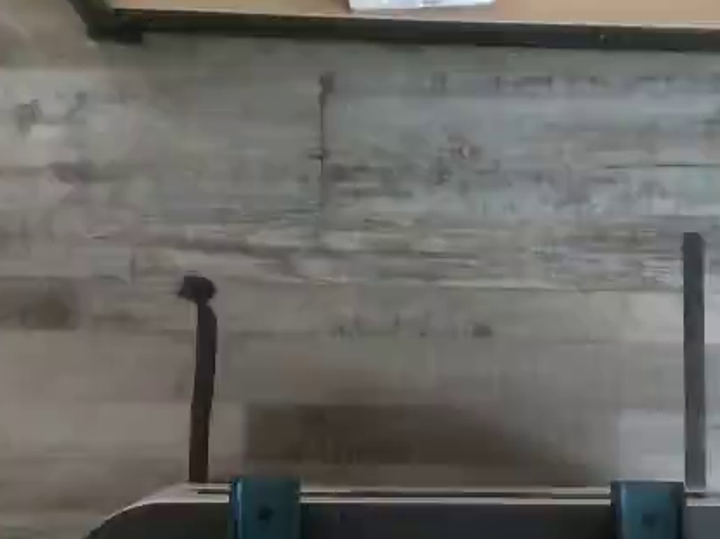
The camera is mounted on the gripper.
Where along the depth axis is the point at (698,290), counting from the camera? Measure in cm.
It's roughly 97.7 cm from the lens.
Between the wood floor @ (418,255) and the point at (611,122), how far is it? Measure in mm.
Somewhere around 220 mm.
